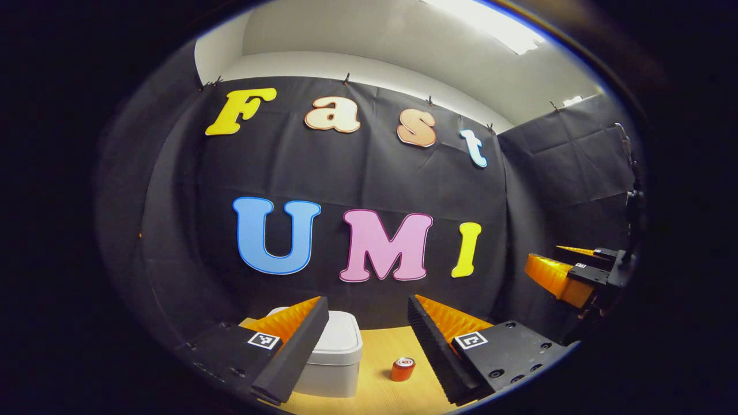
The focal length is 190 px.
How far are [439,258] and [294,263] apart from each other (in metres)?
0.59

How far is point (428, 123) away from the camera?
0.79 m

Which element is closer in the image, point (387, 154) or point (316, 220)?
point (316, 220)

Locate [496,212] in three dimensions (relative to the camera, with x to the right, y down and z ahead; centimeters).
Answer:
(71.6, 0.0, 85.2)

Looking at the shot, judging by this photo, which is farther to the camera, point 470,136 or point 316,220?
point 470,136

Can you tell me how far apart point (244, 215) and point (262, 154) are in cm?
25.6

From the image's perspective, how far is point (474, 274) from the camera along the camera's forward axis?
0.80 meters

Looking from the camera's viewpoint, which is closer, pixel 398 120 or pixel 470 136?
pixel 398 120

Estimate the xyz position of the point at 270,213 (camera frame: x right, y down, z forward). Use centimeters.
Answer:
(-33.8, 0.5, 57.2)

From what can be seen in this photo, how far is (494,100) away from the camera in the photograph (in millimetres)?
1571

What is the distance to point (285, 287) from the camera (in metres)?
0.59

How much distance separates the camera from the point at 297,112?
614 mm

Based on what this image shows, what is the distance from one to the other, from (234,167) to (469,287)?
123.0cm

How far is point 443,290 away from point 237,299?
3.028 ft

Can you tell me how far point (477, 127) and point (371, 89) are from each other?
0.72 meters

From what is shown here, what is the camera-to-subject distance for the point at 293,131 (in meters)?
0.60

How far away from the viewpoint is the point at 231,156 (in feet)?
1.72

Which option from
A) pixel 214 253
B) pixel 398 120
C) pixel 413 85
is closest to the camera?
pixel 214 253

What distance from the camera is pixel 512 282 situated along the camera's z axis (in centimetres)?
74.8

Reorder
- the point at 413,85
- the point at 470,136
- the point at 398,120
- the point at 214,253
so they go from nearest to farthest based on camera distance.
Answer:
1. the point at 214,253
2. the point at 398,120
3. the point at 470,136
4. the point at 413,85

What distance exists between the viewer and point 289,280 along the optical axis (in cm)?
59.1

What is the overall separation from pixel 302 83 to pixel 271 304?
111.1 cm

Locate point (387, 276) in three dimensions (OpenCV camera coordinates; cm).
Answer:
(7.5, 28.8, 68.7)
